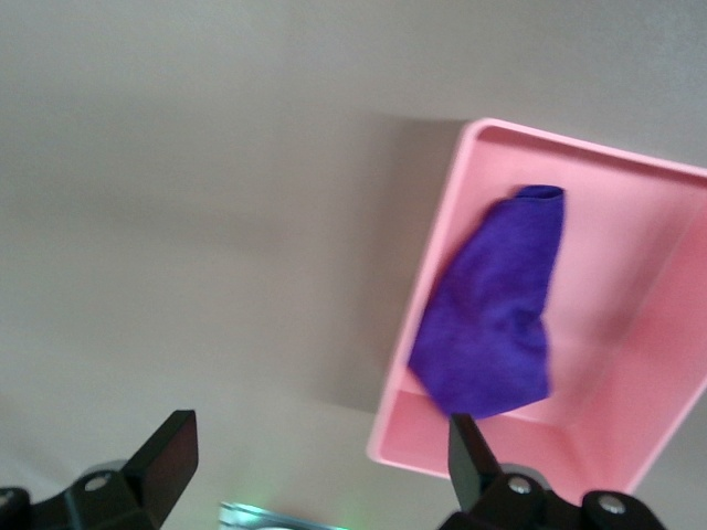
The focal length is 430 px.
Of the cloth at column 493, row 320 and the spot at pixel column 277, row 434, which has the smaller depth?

the cloth at column 493, row 320

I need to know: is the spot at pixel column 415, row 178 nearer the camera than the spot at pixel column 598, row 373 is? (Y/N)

Y

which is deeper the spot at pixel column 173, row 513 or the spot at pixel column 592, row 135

the spot at pixel column 173, row 513

